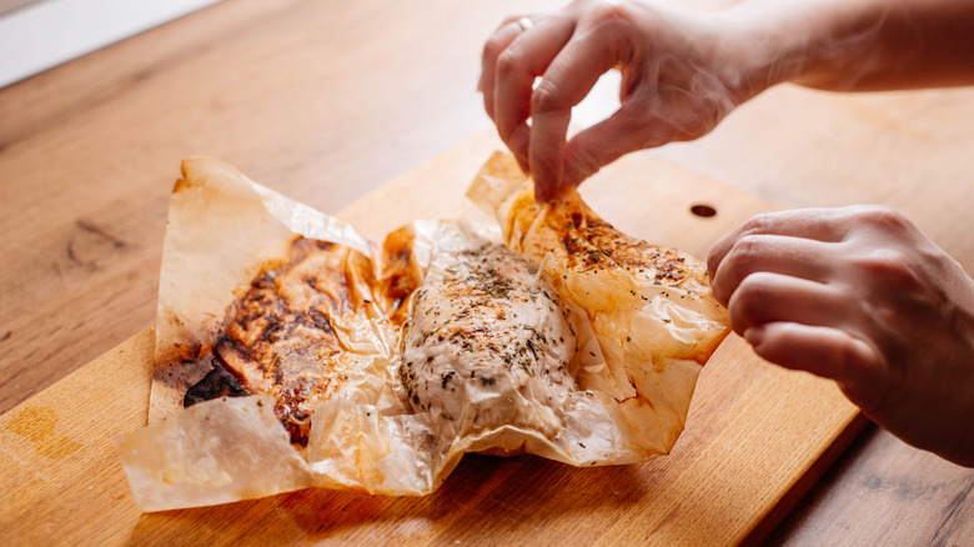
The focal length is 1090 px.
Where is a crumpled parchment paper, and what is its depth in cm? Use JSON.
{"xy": [372, 395], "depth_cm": 61.4}
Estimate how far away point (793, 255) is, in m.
0.526
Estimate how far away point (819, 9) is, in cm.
72.6
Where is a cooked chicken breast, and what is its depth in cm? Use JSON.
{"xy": [486, 341], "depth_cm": 59.6}
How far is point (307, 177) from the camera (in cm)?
84.1
